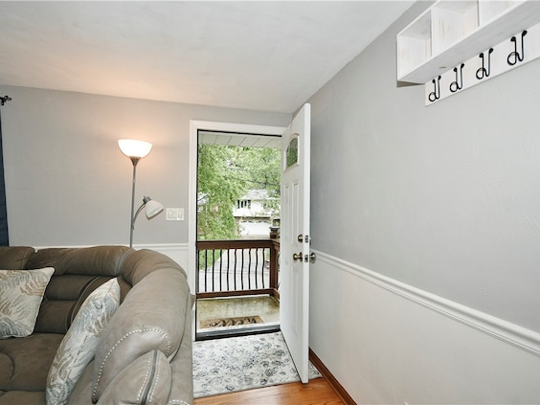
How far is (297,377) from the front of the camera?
7.37 ft

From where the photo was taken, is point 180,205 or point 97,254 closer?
point 97,254

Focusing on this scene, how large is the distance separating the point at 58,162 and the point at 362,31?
2.66 m

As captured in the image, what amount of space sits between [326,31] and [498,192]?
1.22 meters

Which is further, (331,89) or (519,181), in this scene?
(331,89)

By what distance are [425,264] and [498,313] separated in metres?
0.35

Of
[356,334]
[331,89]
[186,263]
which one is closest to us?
[356,334]

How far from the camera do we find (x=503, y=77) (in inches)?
38.3

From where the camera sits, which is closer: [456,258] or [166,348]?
[166,348]

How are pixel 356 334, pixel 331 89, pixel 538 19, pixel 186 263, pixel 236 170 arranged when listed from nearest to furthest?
pixel 538 19, pixel 356 334, pixel 331 89, pixel 186 263, pixel 236 170

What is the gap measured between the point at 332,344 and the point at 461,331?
121 centimetres

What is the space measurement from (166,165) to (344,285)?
6.48 feet

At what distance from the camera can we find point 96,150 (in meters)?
2.69

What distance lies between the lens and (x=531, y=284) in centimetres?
89

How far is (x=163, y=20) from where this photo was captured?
5.13 feet

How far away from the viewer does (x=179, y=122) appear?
2872 mm

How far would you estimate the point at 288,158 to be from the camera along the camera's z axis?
2719 millimetres

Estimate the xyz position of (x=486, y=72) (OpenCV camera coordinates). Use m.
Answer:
(0.76, -0.46, 1.01)

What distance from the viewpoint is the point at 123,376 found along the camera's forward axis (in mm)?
710

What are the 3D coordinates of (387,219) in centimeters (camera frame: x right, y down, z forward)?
(64, 9, 158)

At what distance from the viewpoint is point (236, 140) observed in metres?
3.92

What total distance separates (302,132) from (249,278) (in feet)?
9.83

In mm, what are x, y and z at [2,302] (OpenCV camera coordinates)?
(-1603, 597, 1770)
